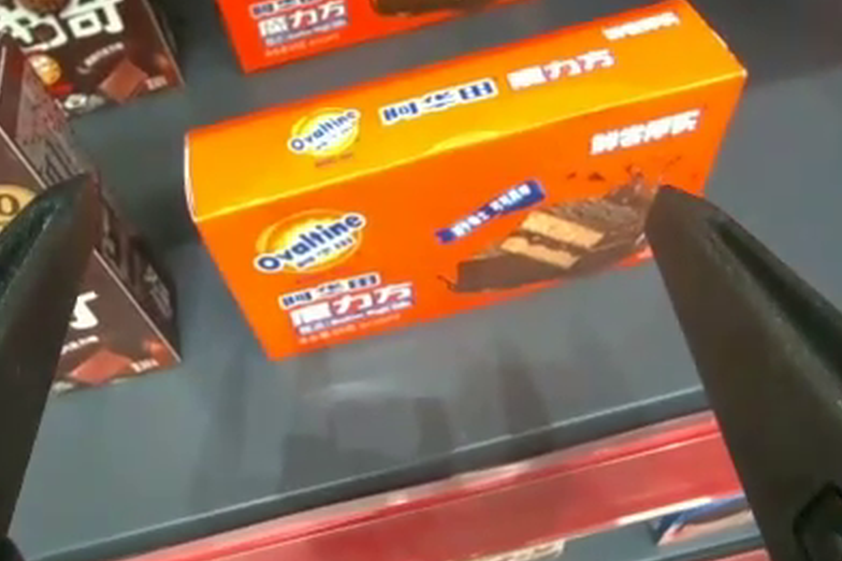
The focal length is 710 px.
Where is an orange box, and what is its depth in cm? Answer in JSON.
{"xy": [419, 194], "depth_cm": 23.1}
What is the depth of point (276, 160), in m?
0.225
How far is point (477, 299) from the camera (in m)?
0.294
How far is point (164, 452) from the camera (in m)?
0.286
